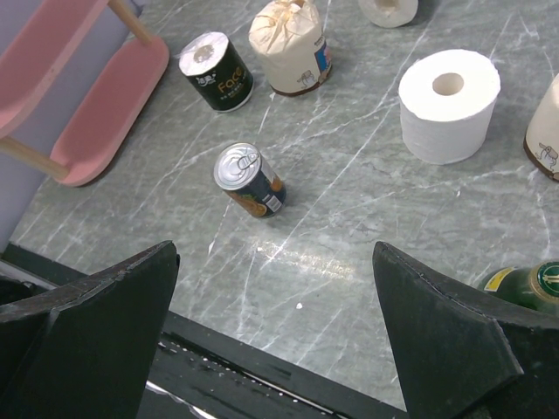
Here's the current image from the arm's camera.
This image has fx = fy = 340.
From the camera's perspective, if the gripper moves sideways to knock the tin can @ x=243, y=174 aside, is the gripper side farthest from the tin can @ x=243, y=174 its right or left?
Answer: right
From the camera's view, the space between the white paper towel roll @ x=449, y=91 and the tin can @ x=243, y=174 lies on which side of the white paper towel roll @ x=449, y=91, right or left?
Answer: left
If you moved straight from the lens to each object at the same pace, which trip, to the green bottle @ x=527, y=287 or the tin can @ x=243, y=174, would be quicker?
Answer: the green bottle
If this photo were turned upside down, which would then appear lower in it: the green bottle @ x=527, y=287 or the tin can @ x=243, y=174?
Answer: the tin can
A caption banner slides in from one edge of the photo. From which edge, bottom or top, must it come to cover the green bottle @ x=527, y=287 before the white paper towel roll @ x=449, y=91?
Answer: bottom
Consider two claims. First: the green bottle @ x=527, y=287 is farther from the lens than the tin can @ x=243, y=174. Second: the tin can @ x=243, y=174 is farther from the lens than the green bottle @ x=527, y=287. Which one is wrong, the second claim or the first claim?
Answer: the first claim
